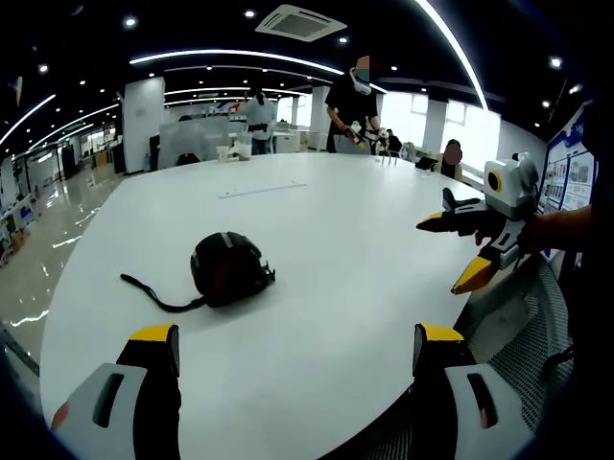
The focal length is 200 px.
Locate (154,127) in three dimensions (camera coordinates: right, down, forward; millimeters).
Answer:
(-3754, -2707, 3633)

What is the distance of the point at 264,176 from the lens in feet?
2.455

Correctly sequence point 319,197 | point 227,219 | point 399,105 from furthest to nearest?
point 399,105 > point 319,197 > point 227,219

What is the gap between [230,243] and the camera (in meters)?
0.214

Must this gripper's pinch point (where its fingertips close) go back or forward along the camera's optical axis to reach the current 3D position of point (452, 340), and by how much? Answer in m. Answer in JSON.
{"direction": "back", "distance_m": 0.050}

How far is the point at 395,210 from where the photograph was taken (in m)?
0.569

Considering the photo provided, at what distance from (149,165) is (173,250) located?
17.703ft

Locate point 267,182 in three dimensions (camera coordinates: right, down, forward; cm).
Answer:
(-12.2, -18.0, 68.9)

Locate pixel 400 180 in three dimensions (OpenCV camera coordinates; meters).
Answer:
(0.508, -0.274, 0.934)

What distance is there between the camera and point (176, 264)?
0.963ft

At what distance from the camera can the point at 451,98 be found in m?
3.406

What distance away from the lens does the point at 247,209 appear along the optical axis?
0.491 m

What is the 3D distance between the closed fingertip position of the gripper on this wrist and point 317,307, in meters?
0.144

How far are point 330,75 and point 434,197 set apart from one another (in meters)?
5.935

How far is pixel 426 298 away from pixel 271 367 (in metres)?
0.250

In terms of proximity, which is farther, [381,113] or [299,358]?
[381,113]

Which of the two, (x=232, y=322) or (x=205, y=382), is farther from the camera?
(x=232, y=322)

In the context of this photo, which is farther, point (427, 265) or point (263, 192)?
point (263, 192)

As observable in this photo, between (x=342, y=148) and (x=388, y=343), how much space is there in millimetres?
1551

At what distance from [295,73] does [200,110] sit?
3201 millimetres

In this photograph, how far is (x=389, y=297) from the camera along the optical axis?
27.1 cm

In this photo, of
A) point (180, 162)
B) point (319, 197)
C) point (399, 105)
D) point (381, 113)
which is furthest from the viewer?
point (381, 113)

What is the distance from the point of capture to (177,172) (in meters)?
0.810

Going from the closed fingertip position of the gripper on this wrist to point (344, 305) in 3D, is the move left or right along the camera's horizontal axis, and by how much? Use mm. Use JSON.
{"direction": "right", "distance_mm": 55}

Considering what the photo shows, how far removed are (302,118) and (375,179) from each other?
604.3 cm

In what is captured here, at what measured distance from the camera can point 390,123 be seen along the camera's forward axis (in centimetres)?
531.6

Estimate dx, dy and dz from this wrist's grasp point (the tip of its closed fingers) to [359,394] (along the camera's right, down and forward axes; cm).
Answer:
(5.5, 10.5, 3.7)
